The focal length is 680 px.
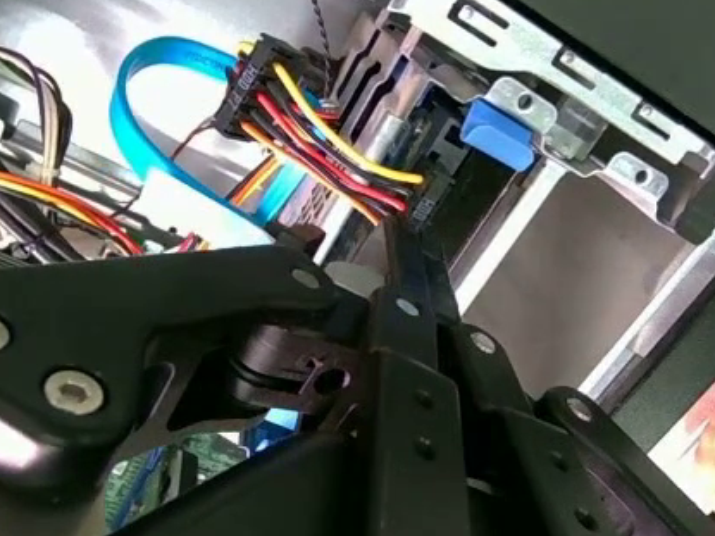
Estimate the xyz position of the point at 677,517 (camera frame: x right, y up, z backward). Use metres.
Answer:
(0.048, -0.037, -0.099)

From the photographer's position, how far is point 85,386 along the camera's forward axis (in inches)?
2.80

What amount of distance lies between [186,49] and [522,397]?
0.13 metres

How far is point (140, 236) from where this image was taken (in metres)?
0.32

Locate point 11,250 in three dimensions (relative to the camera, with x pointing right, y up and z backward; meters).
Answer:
(-0.154, 0.008, -0.301)

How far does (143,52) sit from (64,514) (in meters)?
0.12

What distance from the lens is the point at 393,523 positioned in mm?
69

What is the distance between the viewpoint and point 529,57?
140 millimetres

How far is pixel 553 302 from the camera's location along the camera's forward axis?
0.25m

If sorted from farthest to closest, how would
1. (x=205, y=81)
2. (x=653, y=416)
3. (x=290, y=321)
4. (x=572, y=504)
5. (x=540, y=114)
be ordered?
(x=205, y=81) → (x=653, y=416) → (x=540, y=114) → (x=290, y=321) → (x=572, y=504)

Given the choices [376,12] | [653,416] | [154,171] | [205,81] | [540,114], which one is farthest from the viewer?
[205,81]

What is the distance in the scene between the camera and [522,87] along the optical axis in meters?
0.15

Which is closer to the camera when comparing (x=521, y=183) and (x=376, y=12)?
(x=521, y=183)

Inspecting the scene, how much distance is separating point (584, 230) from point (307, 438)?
18.7 cm

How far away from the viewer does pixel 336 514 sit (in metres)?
0.08

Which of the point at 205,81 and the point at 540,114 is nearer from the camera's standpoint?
the point at 540,114

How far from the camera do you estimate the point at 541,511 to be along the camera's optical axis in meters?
0.08

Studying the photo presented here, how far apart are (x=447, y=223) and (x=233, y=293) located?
0.08 m

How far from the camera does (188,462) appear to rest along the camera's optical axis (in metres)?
0.33

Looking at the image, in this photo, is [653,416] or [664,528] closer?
[664,528]

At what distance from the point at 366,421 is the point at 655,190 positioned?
0.11 meters

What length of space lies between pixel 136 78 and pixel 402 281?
0.684 ft

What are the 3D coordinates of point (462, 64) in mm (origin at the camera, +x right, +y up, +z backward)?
(26, 49, -169)
